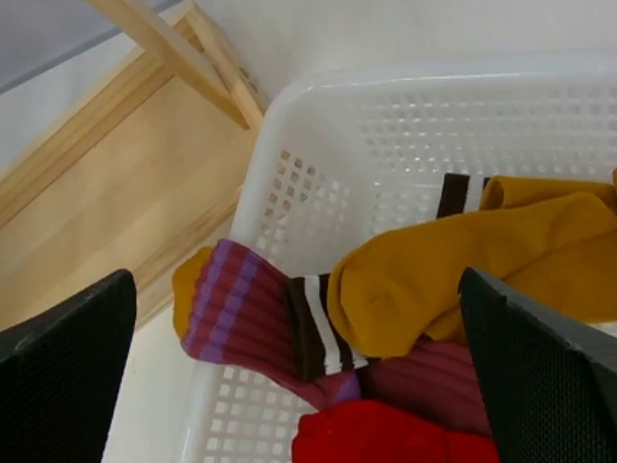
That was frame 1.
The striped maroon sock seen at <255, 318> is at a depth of 0.351m.
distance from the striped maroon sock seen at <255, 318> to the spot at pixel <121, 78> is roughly 0.337m
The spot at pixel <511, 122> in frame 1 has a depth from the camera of 0.345m.
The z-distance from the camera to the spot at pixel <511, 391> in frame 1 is 0.117m.
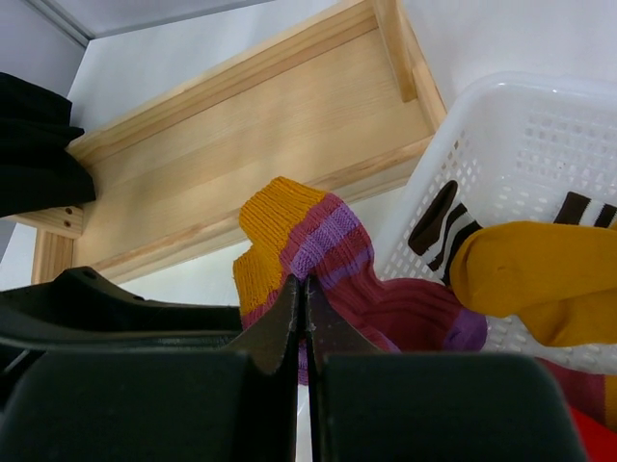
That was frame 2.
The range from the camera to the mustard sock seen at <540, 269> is 0.291m.
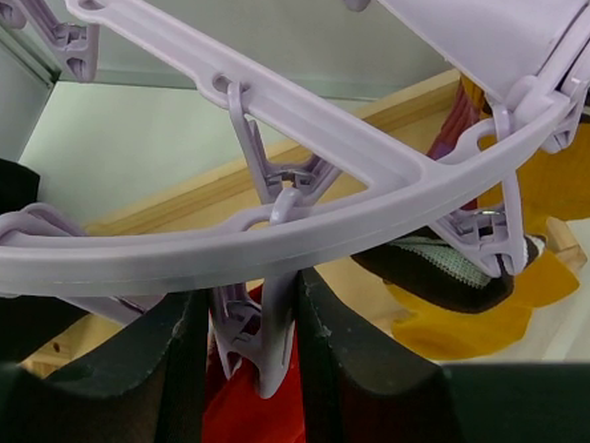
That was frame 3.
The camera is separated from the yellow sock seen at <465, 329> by 0.397m.
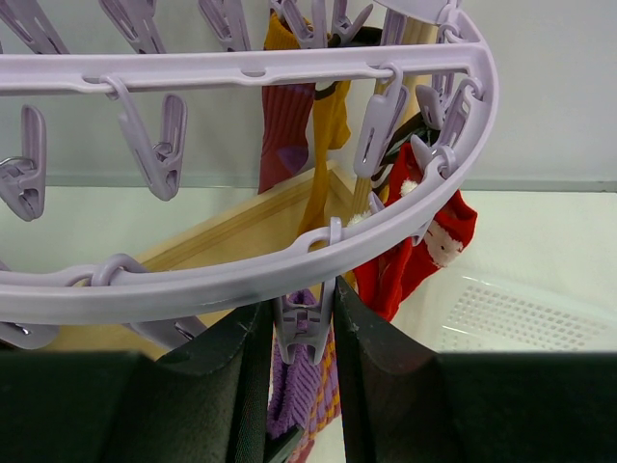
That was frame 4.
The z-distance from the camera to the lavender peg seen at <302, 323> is 0.137m.
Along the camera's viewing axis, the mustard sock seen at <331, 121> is 0.398m out.
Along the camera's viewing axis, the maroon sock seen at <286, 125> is 0.463m out.
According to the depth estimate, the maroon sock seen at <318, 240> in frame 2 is 0.142m from the camera.
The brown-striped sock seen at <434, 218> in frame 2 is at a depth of 0.309m.
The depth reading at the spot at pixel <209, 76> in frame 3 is 0.133m.
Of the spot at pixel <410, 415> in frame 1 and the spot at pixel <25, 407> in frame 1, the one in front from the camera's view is the spot at pixel <25, 407> in frame 1.
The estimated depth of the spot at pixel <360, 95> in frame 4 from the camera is 0.520m.
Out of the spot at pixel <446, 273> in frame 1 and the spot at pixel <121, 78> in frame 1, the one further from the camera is the spot at pixel <121, 78> in frame 1.
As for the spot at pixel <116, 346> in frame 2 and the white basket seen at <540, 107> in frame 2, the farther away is the white basket seen at <540, 107> in frame 2.
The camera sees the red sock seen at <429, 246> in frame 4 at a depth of 0.252m.
